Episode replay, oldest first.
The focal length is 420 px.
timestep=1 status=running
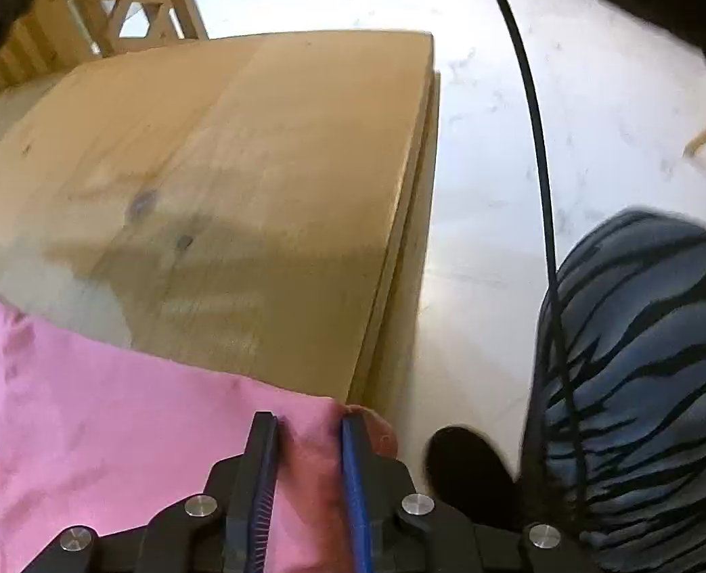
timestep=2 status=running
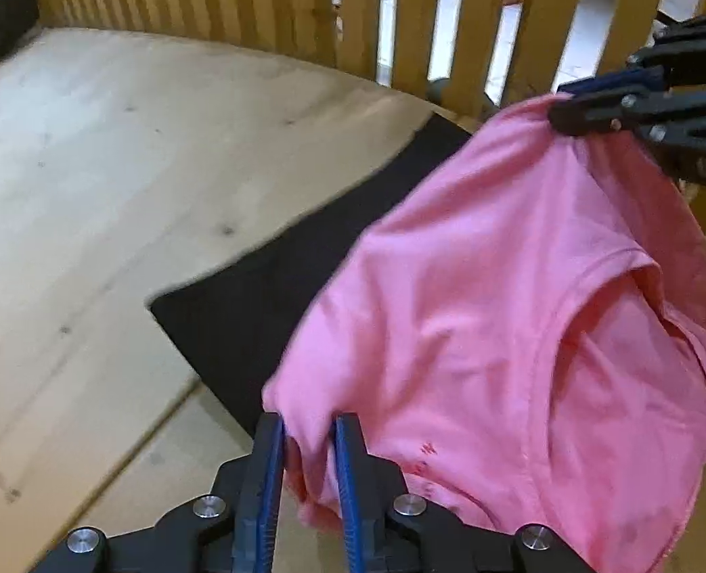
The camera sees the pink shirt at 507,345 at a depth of 15.0 cm.
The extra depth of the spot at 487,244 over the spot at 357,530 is 10.2 cm.
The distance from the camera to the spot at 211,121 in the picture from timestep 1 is 20.5 cm.
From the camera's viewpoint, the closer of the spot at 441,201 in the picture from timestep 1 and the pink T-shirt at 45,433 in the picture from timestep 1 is the pink T-shirt at 45,433 in the picture from timestep 1.
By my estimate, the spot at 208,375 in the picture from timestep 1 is 12.1 cm from the camera.
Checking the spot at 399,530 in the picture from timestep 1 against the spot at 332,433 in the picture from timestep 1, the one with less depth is the spot at 399,530 in the picture from timestep 1.
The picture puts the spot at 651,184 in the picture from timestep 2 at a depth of 16.7 cm.
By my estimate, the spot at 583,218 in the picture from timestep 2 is 16.9 cm from the camera.
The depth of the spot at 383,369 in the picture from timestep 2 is 14.3 cm.
